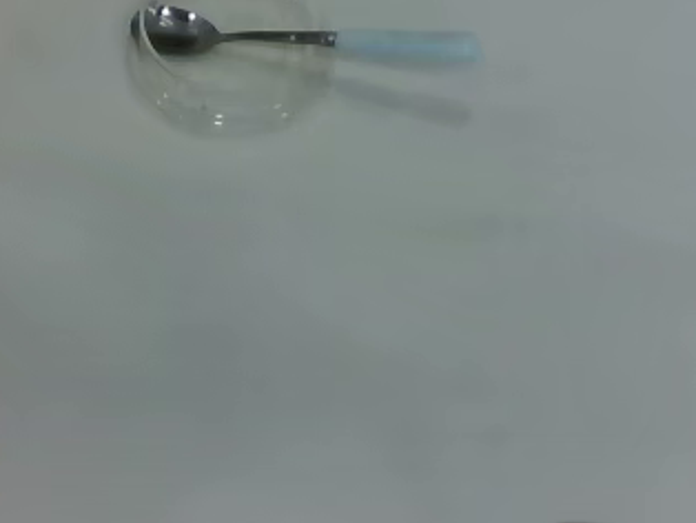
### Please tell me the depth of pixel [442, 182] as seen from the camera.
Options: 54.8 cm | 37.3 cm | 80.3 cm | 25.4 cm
54.8 cm

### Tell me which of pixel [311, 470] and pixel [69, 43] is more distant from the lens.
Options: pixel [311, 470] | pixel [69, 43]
pixel [69, 43]

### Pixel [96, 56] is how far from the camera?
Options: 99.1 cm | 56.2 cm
56.2 cm

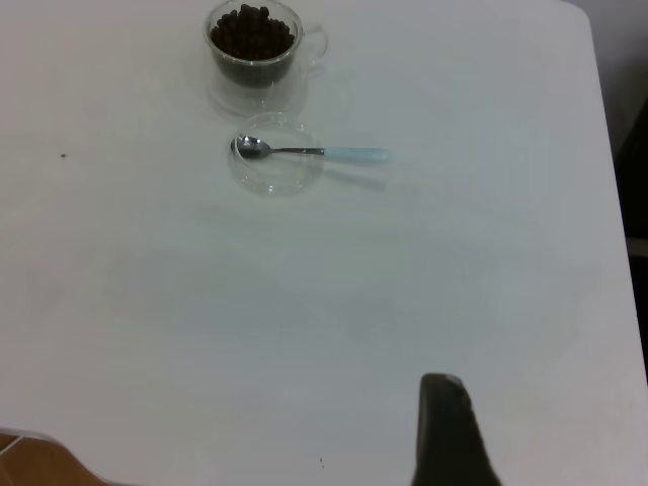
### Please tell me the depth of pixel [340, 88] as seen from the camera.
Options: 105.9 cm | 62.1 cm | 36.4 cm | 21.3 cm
62.1 cm

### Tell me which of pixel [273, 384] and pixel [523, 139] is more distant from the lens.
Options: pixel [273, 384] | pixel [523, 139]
pixel [523, 139]

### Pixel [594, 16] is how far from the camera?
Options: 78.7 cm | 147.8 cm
78.7 cm

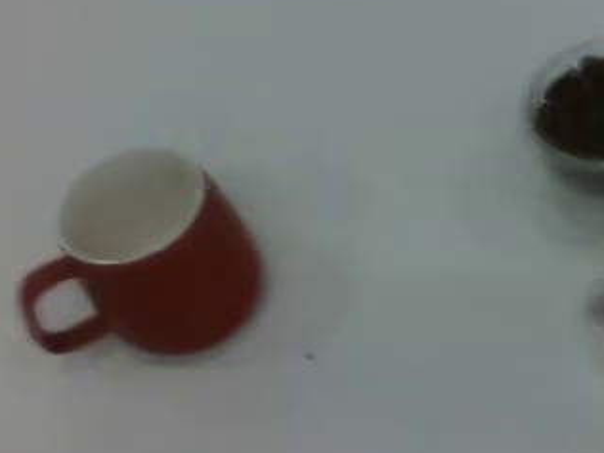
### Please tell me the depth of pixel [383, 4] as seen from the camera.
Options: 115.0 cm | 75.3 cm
75.3 cm

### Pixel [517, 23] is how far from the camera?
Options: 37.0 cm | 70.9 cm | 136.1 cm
70.9 cm

